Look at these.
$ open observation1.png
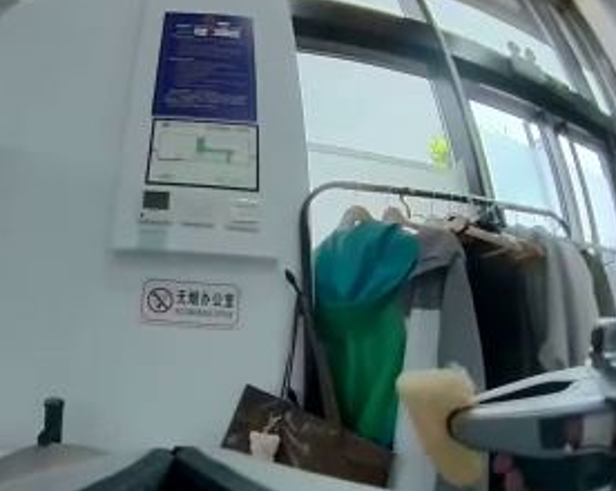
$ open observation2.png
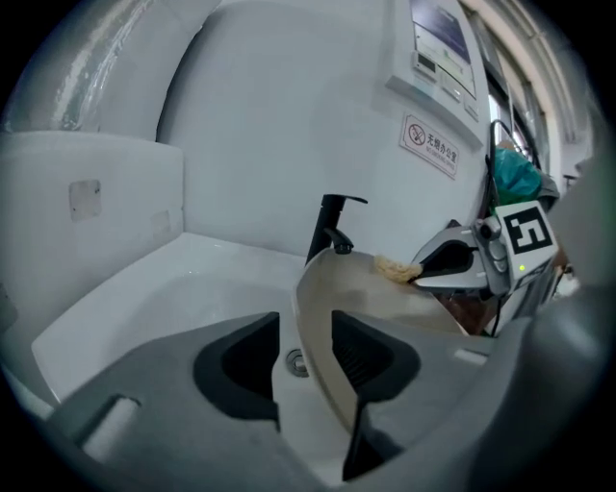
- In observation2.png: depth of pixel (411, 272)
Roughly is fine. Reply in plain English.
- Estimated at 0.16 m.
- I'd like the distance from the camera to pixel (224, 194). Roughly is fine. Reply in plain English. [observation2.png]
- That's 0.33 m.
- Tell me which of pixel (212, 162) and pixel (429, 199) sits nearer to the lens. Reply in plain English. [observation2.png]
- Looks like pixel (212, 162).
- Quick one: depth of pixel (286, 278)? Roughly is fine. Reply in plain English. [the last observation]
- Estimated at 0.31 m.
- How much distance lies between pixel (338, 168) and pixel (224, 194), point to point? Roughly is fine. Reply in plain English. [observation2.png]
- About 0.30 m apart.
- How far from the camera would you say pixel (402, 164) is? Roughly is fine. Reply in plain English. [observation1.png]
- Depth: 1.63 m.
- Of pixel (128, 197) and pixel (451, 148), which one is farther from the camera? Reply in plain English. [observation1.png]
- Farther: pixel (451, 148)
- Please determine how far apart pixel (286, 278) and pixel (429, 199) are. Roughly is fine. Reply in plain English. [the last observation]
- It comes to 0.48 m.
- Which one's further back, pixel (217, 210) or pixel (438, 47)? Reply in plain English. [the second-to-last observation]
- It's pixel (438, 47).
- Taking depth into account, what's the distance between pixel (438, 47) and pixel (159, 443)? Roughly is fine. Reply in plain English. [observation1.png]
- Best guess: 2.20 m.
